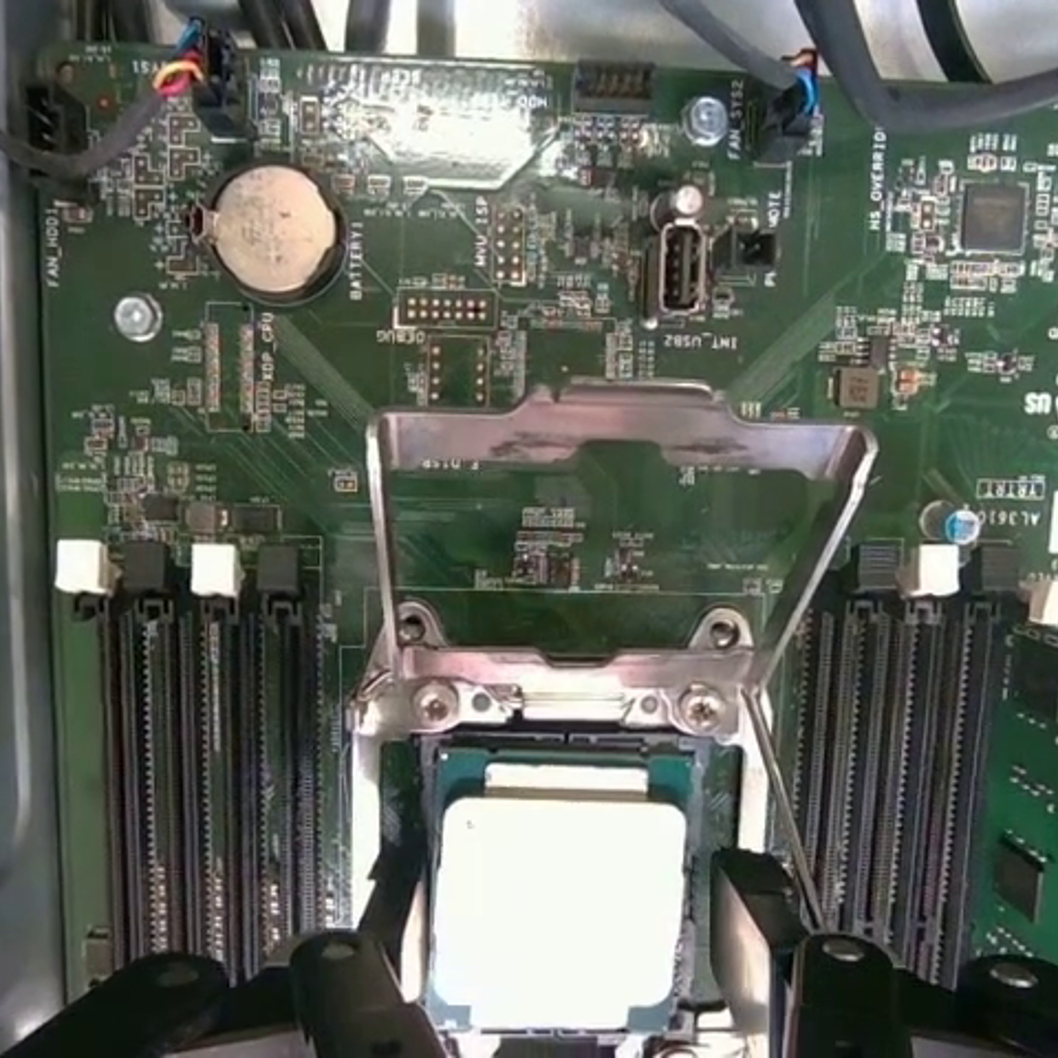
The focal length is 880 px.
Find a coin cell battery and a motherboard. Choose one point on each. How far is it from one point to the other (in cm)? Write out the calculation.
Coin cell battery: pixel (272, 232), depth ≈ 14.1 cm
Motherboard: pixel (541, 331), depth ≈ 15.1 cm
Difference in the image plane ≈ 4.6 cm
Depth difference = 15.1 − 14.1 = 1.0 cm
Total distance = √(difference in the image plane² + depth difference²) = √(4.6² + 1.0²) = 4.7 cm
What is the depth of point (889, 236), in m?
0.151
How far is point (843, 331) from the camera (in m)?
0.153
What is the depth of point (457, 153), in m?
0.147
